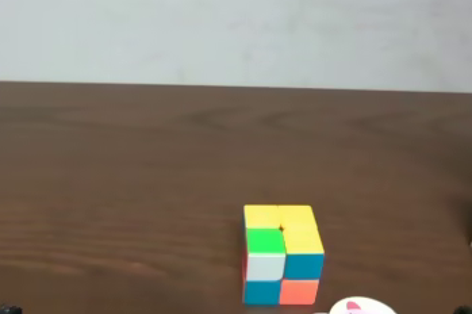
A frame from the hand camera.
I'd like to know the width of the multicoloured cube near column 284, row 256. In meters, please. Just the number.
0.050

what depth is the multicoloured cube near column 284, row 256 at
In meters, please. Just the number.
0.279

